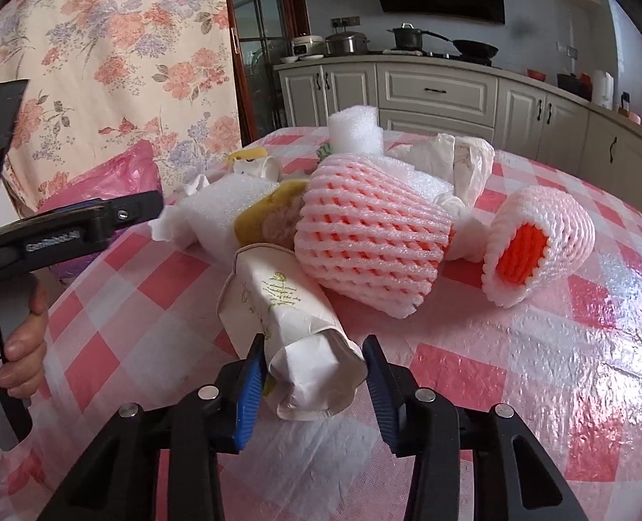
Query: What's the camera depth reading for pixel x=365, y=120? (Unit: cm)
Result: 23.1 centimeters, roughly.
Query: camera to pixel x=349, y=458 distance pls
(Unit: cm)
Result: 10.2 centimeters from the camera.
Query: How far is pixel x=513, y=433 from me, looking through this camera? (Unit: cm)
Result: 5.0 centimeters, roughly.
